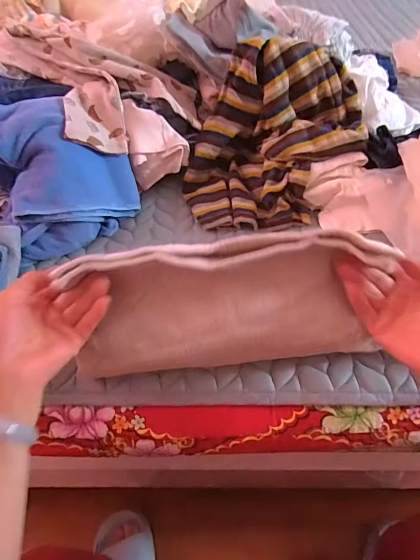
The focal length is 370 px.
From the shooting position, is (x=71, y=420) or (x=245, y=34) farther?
(x=245, y=34)

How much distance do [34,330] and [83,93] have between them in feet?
1.23

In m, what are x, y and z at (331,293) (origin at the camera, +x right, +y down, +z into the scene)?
(0.121, 0.013, 0.373)

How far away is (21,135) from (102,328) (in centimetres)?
28.9

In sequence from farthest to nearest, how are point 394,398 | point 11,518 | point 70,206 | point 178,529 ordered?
1. point 178,529
2. point 70,206
3. point 394,398
4. point 11,518

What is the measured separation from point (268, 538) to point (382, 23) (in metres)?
1.44

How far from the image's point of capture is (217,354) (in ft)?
1.22

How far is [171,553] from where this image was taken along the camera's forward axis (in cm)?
73.3

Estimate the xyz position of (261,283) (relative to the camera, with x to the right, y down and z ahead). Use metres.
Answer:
(0.049, 0.003, 0.358)

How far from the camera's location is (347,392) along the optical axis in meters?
0.40

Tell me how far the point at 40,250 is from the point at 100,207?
0.331 ft

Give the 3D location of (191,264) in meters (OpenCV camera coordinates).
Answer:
(-0.016, -0.014, 0.326)

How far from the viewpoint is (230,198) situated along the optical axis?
1.869 ft

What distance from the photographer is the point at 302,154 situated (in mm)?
550

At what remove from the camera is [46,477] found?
22.68 inches

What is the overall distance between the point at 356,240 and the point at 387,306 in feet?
0.29

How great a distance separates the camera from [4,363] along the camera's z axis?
30.0 cm

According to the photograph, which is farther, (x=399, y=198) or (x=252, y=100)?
(x=252, y=100)

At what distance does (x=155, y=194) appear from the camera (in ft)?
2.04

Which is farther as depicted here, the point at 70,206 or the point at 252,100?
the point at 252,100

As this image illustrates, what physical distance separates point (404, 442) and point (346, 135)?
41.5 centimetres

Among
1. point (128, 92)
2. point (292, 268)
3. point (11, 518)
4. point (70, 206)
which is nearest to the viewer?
point (11, 518)

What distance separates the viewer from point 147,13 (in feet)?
1.79
